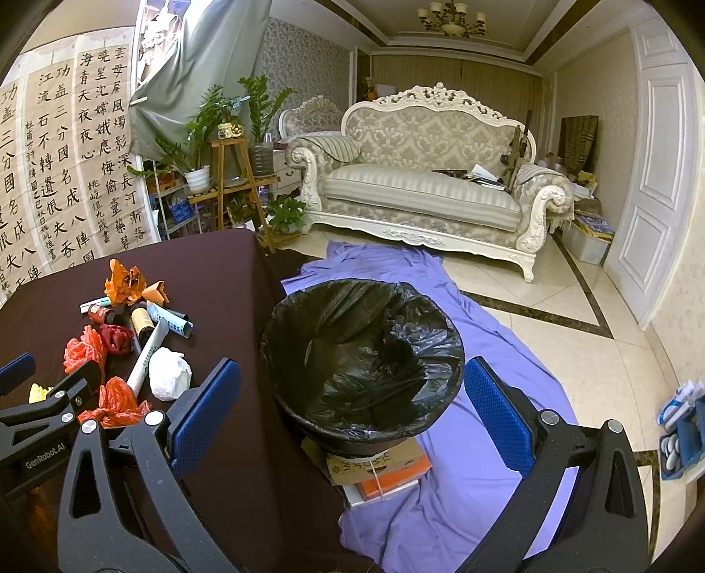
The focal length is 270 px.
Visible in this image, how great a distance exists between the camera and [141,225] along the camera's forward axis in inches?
40.77

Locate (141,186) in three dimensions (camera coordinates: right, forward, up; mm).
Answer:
(-1051, 973, 488)

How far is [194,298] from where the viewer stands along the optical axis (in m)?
0.295

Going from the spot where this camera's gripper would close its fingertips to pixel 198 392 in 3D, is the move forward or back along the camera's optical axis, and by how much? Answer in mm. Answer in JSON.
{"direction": "back", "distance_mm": 52}

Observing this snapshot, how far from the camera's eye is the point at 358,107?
6.706 ft

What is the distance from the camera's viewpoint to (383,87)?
4.219 meters

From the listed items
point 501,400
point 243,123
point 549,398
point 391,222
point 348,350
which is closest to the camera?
point 501,400

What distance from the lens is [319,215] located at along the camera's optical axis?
71.82 inches

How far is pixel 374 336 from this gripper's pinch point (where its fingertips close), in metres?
0.351

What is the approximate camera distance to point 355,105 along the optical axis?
2.064 metres

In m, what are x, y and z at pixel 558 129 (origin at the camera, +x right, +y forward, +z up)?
(3.417, 2.989, 2.593)

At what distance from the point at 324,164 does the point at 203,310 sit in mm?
1613

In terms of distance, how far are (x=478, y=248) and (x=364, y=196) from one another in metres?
0.776

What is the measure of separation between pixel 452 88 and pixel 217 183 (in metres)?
4.959

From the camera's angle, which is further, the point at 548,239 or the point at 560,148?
the point at 560,148

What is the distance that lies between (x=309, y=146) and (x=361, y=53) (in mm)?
4199

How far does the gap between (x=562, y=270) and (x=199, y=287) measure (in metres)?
2.221

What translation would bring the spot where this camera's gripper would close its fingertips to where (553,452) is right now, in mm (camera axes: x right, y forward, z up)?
(51, -83, -7)

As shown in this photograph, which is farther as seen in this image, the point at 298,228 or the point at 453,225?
the point at 298,228

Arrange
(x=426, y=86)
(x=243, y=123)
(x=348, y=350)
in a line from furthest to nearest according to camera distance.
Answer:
1. (x=426, y=86)
2. (x=243, y=123)
3. (x=348, y=350)

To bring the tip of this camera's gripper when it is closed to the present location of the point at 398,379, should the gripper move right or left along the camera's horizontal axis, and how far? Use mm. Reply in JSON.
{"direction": "right", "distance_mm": 66}

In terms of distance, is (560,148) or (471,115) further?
(560,148)

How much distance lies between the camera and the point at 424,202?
150.2 cm

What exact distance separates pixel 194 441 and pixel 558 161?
158.74 inches

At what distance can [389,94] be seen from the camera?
4.303 meters

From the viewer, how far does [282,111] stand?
2765 mm

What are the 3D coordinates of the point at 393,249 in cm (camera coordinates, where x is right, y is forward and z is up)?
(25.7, 174.4, 23.4)
